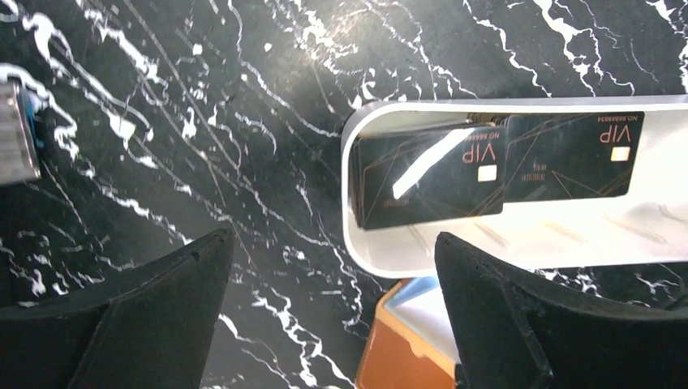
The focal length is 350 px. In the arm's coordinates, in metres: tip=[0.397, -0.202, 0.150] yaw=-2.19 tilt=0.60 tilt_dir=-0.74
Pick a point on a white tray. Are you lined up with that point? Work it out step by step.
White tray: at (622, 230)
Going straight down, the gripper lands at: (321, 173)
Gap right in the picture: about 0.224 m
Gap up in the picture: about -0.038 m
Picture right, in the arm's axes = (cos(yaw), sin(yaw)) = (cos(-2.19), sin(-2.19)) = (-0.580, -0.814)
Picture up, in the arm's axes = (-sin(yaw), cos(yaw)) = (0.814, -0.580)
Move = gap right * picture right + gap up * picture up = 0.224 * (-0.580, -0.814) + (-0.038) * (0.814, -0.580) = (-0.161, -0.160) m
Goal = tip + move = (0.397, -0.202) + (-0.161, -0.160) = (0.236, -0.362) m
Distance to move = sqrt((-0.161)^2 + (-0.160)^2) = 0.227 m
Lined up (within 0.02 m)? 0.227 >= 0.02, so no
